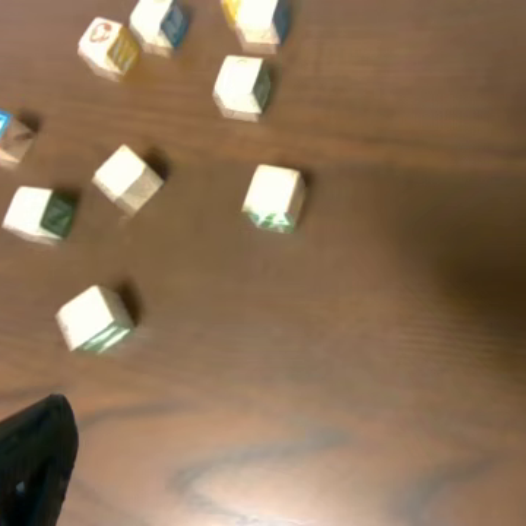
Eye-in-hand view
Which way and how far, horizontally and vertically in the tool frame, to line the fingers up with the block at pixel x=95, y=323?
136 mm left, 95 mm down
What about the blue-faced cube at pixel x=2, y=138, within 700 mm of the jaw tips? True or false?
true
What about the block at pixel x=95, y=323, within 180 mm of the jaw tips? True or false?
false
